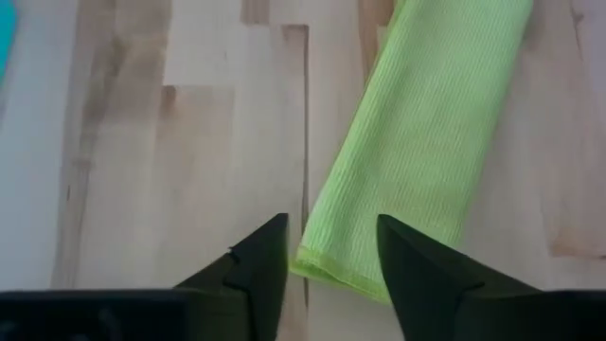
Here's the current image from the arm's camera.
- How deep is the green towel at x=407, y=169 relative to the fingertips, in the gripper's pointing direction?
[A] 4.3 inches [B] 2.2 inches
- B
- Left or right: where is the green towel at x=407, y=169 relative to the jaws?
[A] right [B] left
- A
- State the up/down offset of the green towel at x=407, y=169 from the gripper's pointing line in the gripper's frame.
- Up 0.1 inches
